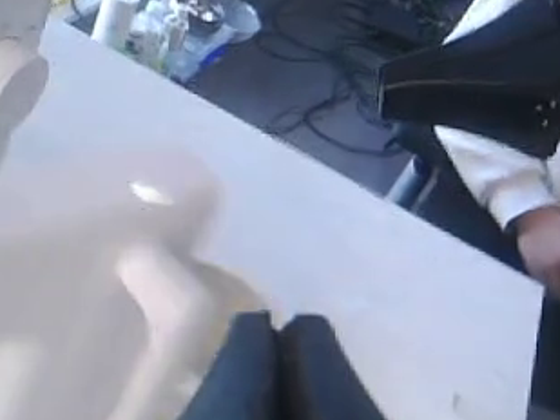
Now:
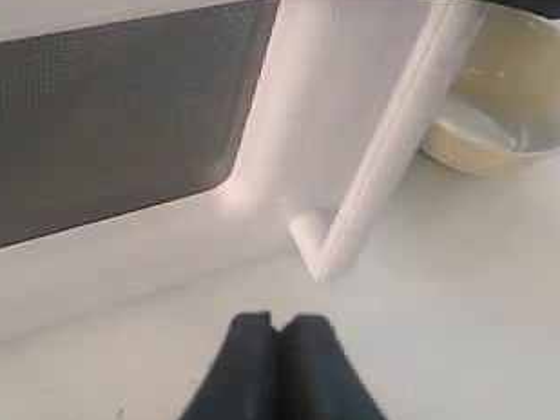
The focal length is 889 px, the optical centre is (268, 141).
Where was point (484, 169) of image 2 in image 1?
out of view
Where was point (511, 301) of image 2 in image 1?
out of view
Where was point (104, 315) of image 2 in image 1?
out of view
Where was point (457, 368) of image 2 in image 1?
out of view
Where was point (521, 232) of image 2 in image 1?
out of view
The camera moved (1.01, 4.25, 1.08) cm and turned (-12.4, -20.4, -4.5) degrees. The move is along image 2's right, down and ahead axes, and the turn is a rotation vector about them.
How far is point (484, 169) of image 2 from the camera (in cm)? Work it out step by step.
Same point in image 1: out of view, so can't triangulate
Estimated depth ≈ 52.2 cm
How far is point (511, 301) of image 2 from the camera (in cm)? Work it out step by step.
Same point in image 1: out of view, so can't triangulate
Estimated depth ≈ 49.0 cm
